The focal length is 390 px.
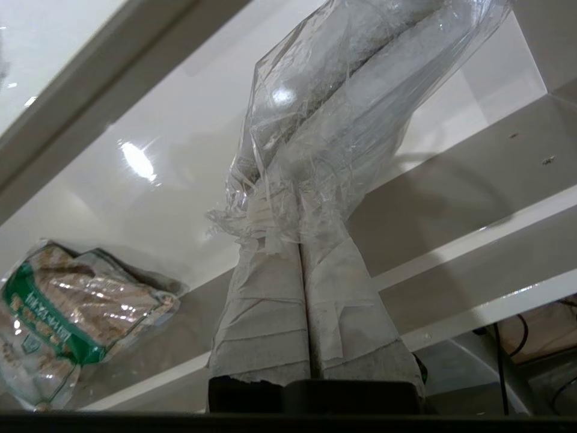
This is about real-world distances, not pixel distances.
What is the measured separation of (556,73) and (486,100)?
0.187 feet

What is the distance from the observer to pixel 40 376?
0.49m

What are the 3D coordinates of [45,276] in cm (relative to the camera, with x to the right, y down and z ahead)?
(-32.1, 7.9, 48.5)

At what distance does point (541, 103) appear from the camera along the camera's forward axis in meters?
0.37

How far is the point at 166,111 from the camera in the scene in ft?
1.32

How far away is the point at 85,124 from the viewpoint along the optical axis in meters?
0.41

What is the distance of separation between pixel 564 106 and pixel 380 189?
0.17 meters

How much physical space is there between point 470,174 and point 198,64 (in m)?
0.28

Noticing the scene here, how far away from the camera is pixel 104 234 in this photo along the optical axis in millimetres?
495

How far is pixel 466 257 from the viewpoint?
296 mm

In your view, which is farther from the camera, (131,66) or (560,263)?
(131,66)

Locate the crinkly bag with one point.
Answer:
(350, 102)

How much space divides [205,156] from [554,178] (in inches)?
12.55

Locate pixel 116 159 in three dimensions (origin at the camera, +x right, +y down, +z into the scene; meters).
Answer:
(-0.201, -0.066, 0.437)

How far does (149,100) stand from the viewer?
397 millimetres

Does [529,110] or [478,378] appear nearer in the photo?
[529,110]

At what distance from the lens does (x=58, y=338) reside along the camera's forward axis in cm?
49.6

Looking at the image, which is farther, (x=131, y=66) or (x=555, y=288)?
(x=131, y=66)
